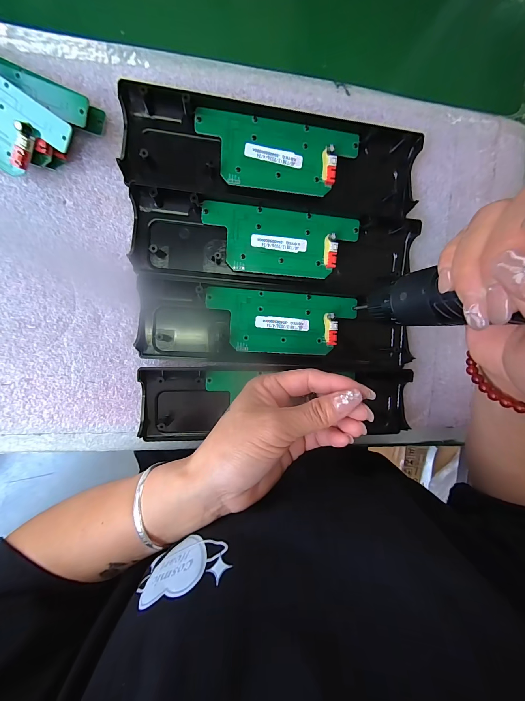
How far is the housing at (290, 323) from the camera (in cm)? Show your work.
Opposite edges: (140, 314), (407, 342)
Actual size ≈ 24.2 cm
Apparent size = √((407 - 140)² + (342 - 314)²) = 268 px
Focal length ≈ 280 px
Distance from the camera = focal length × actual size / apparent size = 280 × 24.2 / 268 = 25.3 cm
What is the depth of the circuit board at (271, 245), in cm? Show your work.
Opposite edges: (201, 219), (357, 239)
Actual size ≈ 13.8 cm
Apparent size = √((357 - 201)² + (239 - 219)²) = 157 px
Distance from the camera = focal length × actual size / apparent size = 280 × 13.8 / 157 = 24.6 cm
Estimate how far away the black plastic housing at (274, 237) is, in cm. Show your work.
Opposite edges: (134, 227), (408, 261)
Actual size ≈ 24.5 cm
Apparent size = √((408 - 134)² + (261 - 227)²) = 276 px
Distance from the camera = focal length × actual size / apparent size = 280 × 24.5 / 276 = 24.9 cm
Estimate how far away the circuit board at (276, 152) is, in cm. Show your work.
Opposite edges: (194, 130), (356, 157)
Actual size ≈ 13.8 cm
Apparent size = √((356 - 194)² + (157 - 130)²) = 164 px
Distance from the camera = focal length × actual size / apparent size = 280 × 13.8 / 164 = 23.6 cm
